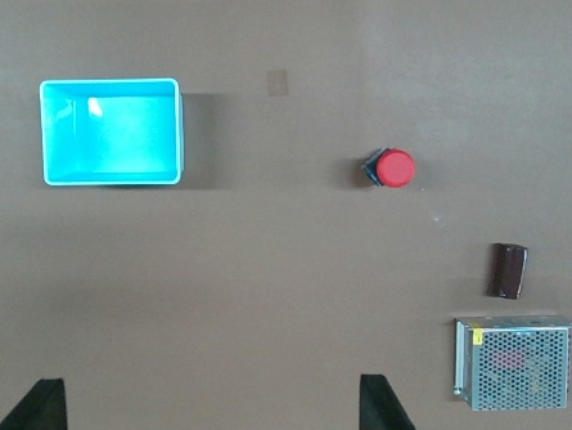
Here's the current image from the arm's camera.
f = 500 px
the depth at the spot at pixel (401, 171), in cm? roughly 51.5 cm
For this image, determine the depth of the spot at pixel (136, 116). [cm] roughly 56.6 cm
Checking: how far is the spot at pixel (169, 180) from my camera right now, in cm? roughly 50.8 cm
